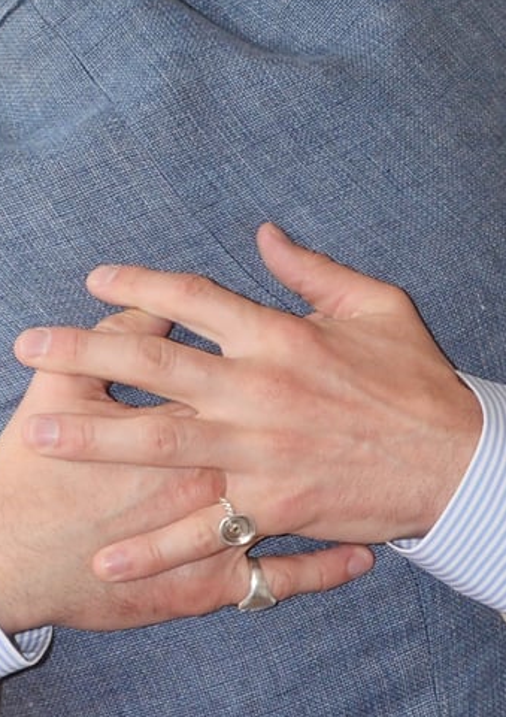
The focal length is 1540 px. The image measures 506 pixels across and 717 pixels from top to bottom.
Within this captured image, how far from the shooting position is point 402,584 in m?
1.04

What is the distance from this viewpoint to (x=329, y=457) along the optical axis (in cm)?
99

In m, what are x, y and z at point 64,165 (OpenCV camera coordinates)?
(-0.12, -0.12, 0.95)

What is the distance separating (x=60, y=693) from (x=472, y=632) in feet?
0.91

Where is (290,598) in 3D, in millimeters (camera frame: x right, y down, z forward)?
(23, 151, 1003)

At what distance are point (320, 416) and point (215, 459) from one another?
71 mm

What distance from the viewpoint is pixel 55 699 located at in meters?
1.04

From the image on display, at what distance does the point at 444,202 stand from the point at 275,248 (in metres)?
0.12

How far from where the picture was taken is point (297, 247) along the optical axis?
957 millimetres

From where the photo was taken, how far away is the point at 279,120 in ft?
3.16

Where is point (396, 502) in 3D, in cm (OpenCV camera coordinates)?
(9, 9, 101)

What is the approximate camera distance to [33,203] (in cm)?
96

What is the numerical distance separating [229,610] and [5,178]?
0.31 meters

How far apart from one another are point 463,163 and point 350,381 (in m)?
0.16

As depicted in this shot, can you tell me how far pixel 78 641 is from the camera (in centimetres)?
104

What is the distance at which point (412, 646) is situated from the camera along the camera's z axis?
103 cm

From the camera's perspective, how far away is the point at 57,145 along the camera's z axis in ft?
3.13

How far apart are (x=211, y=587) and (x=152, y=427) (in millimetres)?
115
